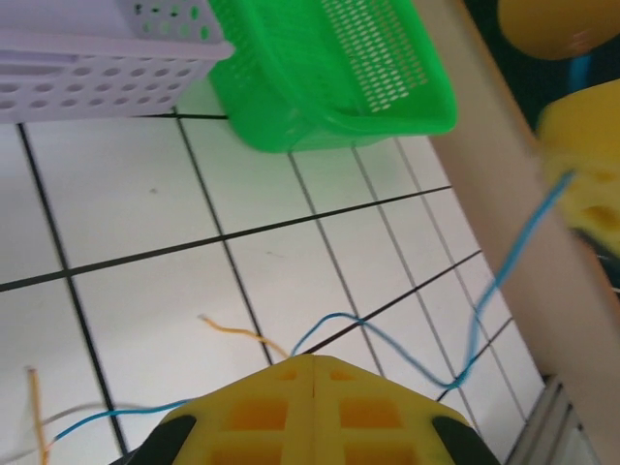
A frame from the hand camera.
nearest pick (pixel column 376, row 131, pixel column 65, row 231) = Pixel column 65, row 231.
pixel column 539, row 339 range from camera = 558 mm.
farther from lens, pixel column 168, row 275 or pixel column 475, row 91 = Pixel column 475, row 91.
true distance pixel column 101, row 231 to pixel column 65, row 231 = 18 mm.
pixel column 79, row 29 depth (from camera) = 257 mm.
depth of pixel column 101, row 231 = 222 mm.
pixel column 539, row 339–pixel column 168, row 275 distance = 548 mm.
